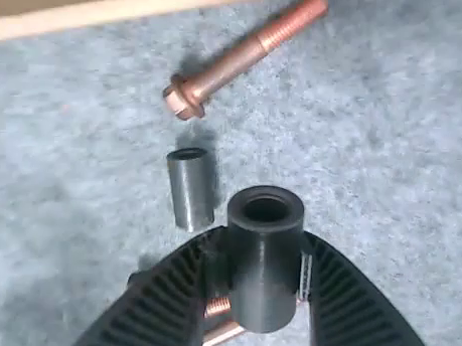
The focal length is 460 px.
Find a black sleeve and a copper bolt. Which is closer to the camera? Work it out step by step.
Black sleeve: pixel (262, 275), depth: about 11.5 cm
Copper bolt: pixel (245, 57), depth: about 18.2 cm
Depths: 11.5 < 18.2
Closer to the camera: black sleeve
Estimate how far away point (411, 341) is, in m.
0.087
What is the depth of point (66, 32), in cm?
19.2
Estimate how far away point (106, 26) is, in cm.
19.0
